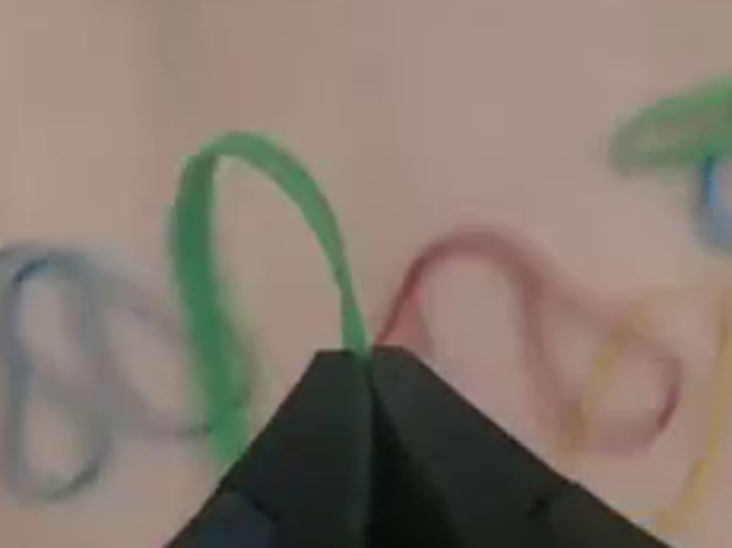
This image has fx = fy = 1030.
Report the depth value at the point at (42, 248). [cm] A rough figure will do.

Approx. 28 cm

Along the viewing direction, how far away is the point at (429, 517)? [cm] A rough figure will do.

Approx. 7 cm

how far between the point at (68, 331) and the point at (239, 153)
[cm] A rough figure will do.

Approx. 7 cm

